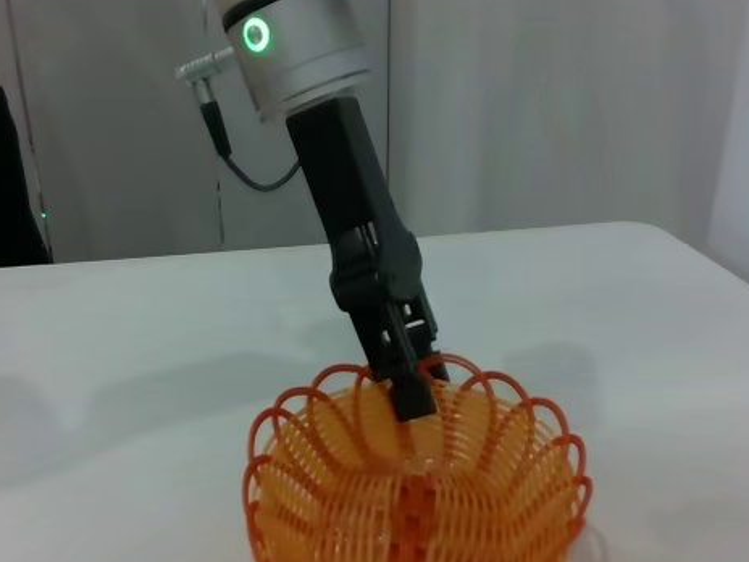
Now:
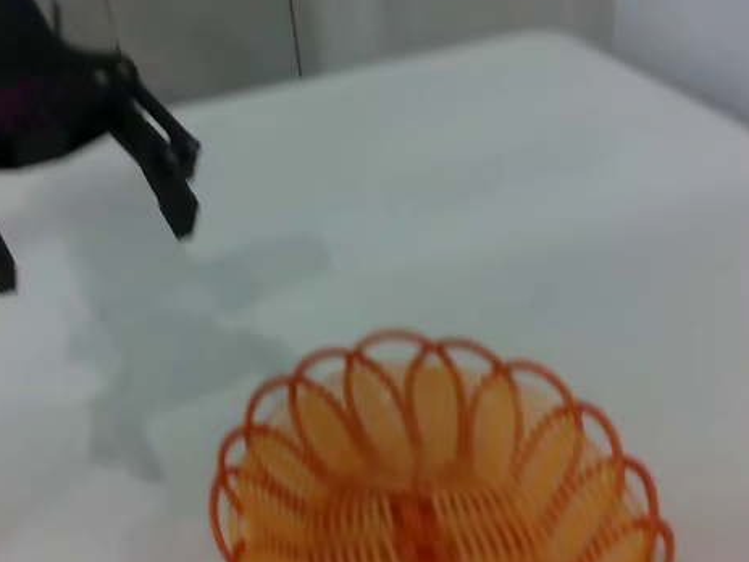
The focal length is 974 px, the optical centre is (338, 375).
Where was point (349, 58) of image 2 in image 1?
[435, 232]
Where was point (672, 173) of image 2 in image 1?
out of view
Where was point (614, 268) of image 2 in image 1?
[695, 476]
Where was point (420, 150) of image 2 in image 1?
[501, 327]
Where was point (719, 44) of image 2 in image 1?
out of view
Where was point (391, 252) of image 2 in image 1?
hidden
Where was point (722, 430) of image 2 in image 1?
out of view
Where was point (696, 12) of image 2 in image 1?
out of view
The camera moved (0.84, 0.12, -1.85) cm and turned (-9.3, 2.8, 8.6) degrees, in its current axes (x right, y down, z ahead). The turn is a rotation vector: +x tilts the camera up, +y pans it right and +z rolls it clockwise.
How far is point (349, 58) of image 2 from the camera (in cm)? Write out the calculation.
Same point in image 1: (435, 232)
Lens distortion: small
Without the rotation = (435, 232) rotated by (9.3, -2.8, -8.6) degrees = (355, 56)
Shift in x = 355 − 349 = 6 px, too small to triangulate
Depth by eye ≈ 148.1 cm
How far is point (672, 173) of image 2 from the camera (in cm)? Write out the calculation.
Same point in image 1: out of view, so can't triangulate
Depth by eye ≈ 60.0 cm
